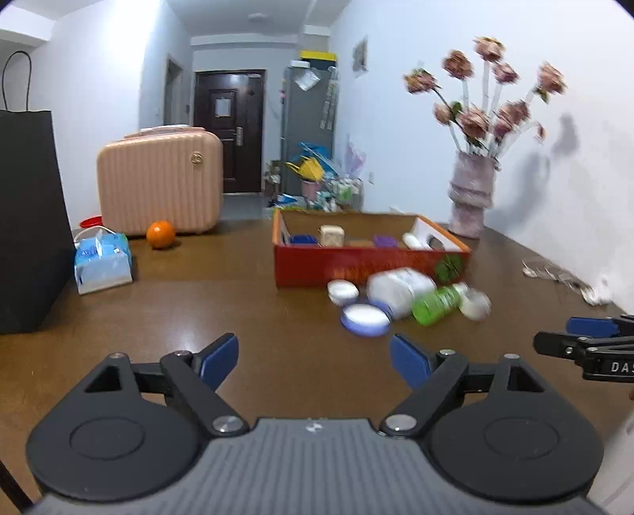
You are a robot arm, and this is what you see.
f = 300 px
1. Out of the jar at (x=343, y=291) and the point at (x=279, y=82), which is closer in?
the jar at (x=343, y=291)
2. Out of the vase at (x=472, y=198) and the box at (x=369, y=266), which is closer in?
the box
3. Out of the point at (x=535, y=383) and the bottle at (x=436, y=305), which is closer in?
the point at (x=535, y=383)
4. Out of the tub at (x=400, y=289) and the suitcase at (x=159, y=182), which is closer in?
the tub
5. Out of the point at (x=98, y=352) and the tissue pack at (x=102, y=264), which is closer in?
the point at (x=98, y=352)
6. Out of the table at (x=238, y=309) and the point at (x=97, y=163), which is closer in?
the table at (x=238, y=309)
